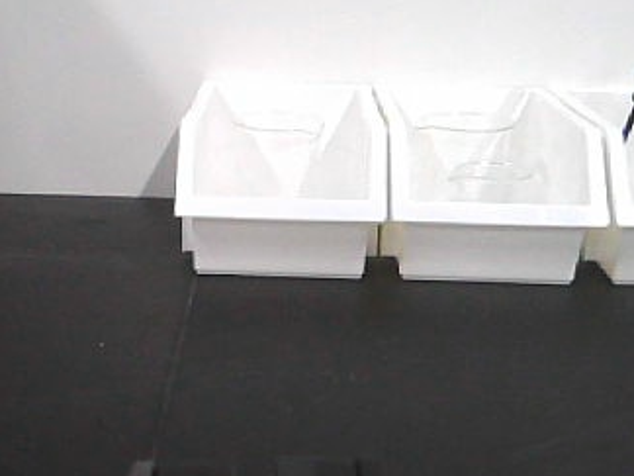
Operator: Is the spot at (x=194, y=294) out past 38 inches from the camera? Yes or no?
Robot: No
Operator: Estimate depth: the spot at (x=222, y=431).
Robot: 19.8 inches
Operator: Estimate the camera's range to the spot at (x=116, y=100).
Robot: 34.4 inches
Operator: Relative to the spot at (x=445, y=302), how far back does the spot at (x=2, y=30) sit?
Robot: 6.4 inches
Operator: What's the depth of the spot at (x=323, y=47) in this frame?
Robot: 34.2 inches
